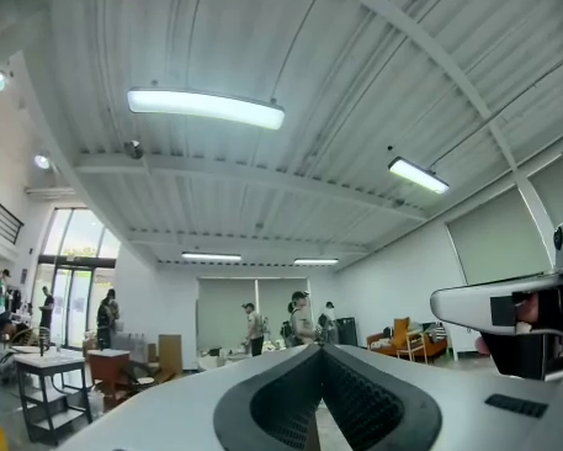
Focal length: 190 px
measured depth of pixel (155, 295) - 4.5m.
measured depth of pixel (355, 134) - 1.9m.
measured depth of pixel (314, 300) - 5.7m.
measured depth of pixel (434, 271) - 3.0m.
measured depth of pixel (415, 153) - 2.0m.
measured depth of pixel (333, 291) - 6.0m.
